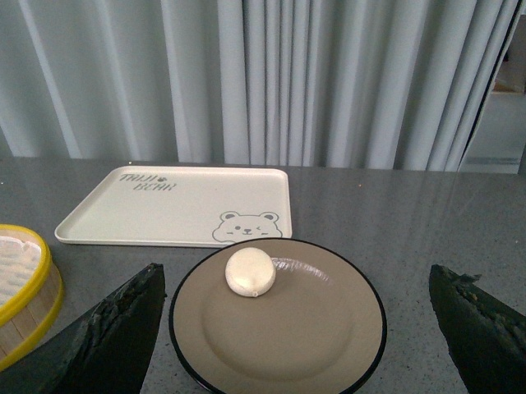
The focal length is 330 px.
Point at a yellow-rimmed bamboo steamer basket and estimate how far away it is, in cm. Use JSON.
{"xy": [31, 289], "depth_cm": 34.0}
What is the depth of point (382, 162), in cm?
74.2
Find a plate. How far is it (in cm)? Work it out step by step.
Position in the image: (311, 336)
Endpoints: (169, 316), (385, 316)
Span in pixels = 385 - 169 = 216 px
True span ~ 22.1 cm
Depth = focal length * true span / span in pixels = 330 * 22.1 / 216 = 33.8 cm
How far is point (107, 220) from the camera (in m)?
0.560
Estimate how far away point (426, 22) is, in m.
0.595
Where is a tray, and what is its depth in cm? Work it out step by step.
Position in the image: (203, 207)
Endpoints: (79, 204), (289, 208)
Span in pixels = sqrt((289 - 79)**2 + (208 - 204)**2) = 210 px
True span ~ 37.8 cm
Depth = focal length * true span / span in pixels = 330 * 37.8 / 210 = 59.4 cm
